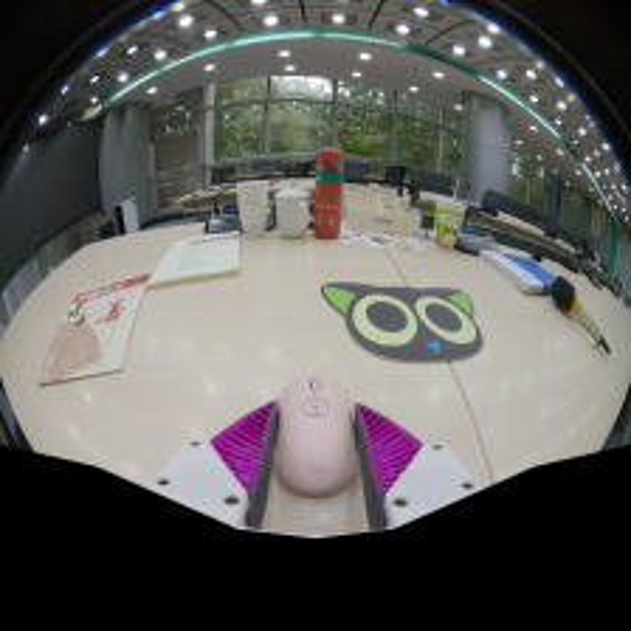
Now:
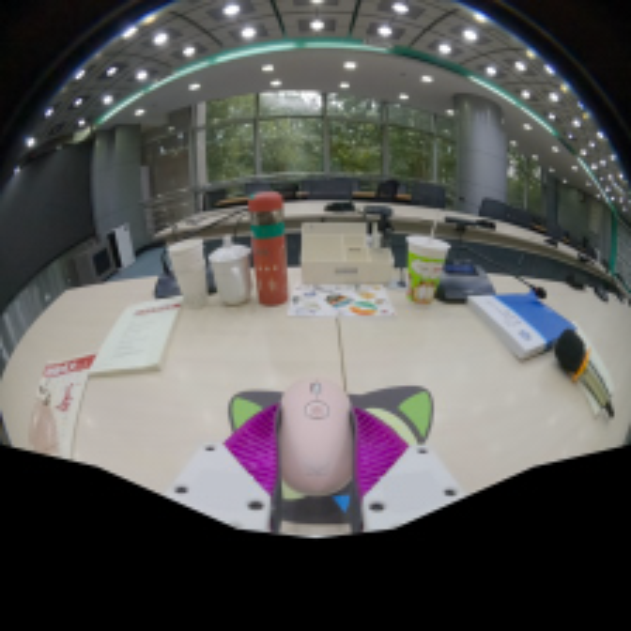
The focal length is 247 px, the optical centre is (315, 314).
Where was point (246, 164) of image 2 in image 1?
[250, 145]
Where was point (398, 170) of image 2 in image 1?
[403, 159]
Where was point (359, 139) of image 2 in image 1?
[364, 126]
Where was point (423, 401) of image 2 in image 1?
[466, 299]
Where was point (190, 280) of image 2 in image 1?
[254, 212]
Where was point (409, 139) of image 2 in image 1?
[415, 130]
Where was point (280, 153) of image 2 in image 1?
[284, 136]
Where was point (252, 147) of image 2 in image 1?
[257, 130]
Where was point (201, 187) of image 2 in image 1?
[208, 164]
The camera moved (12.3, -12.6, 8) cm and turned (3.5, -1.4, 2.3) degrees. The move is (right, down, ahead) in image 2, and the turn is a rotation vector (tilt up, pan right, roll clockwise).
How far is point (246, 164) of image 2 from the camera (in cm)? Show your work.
In image 1: (250, 145)
Lens distortion: too large to triangulate
Estimated depth: about 419.9 cm
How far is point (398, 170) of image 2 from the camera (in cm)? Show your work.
In image 1: (403, 159)
Lens distortion: too large to triangulate
Estimated depth: about 442.8 cm
